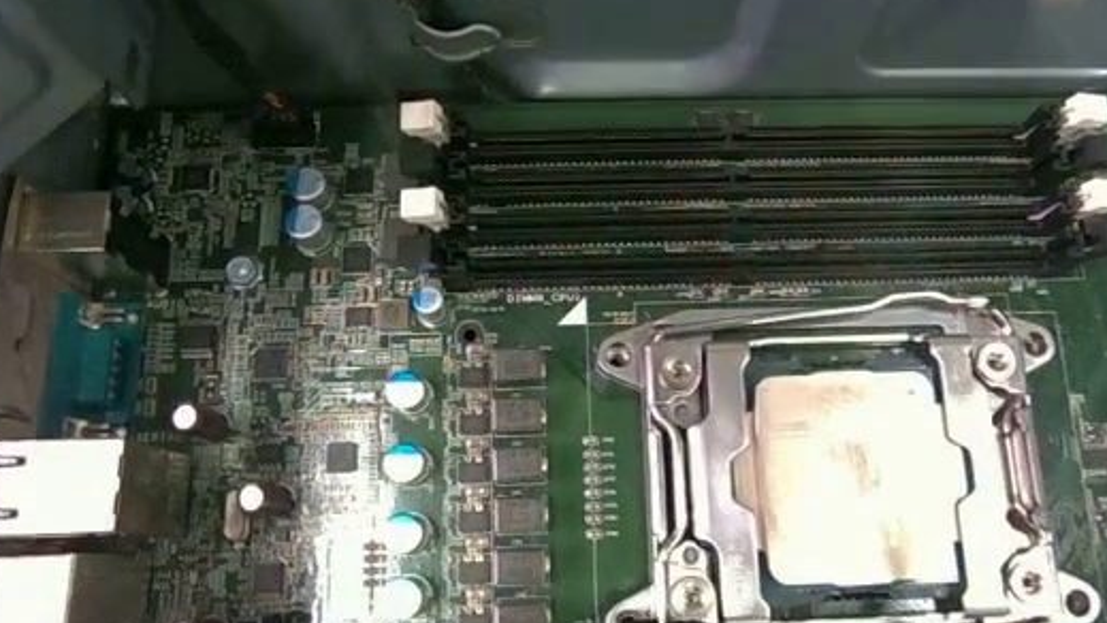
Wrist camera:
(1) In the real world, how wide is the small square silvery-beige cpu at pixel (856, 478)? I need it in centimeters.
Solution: approximately 4.6 centimetres
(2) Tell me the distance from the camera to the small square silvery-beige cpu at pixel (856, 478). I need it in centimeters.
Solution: approximately 17.3 centimetres
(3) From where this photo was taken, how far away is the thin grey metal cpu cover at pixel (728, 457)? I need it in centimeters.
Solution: approximately 17.5 centimetres
